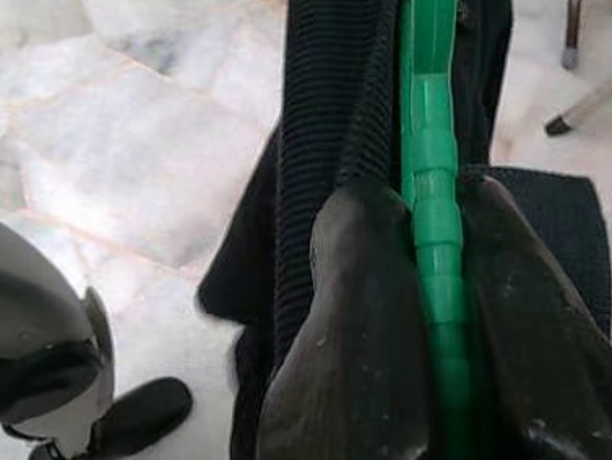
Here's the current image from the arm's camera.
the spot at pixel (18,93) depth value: 102.2 cm.
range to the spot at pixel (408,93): 10.2 cm.
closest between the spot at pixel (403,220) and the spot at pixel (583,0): The spot at pixel (403,220).
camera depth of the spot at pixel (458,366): 6.5 cm.
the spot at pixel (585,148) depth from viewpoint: 96.1 cm.
